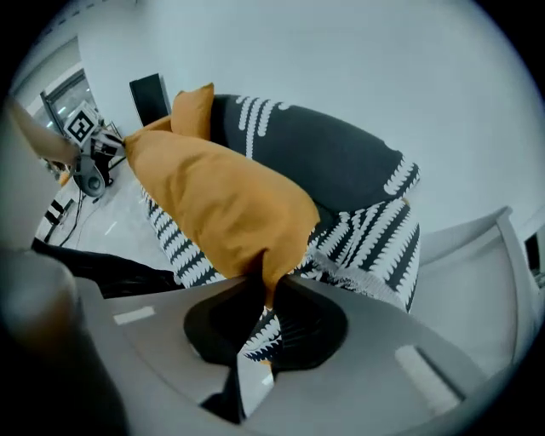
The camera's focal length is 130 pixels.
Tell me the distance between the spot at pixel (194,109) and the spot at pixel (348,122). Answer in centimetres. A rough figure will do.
72 cm
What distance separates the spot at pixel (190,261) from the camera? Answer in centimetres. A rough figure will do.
34 cm
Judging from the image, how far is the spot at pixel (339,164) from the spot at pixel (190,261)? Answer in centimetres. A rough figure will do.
57 cm
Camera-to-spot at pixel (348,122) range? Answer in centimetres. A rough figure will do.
33 cm
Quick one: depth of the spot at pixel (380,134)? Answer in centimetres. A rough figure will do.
29 cm
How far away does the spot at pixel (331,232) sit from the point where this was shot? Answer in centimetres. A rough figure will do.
43 cm
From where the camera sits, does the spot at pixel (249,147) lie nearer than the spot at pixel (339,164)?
No
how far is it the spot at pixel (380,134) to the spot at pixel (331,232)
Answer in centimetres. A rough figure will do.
36 cm
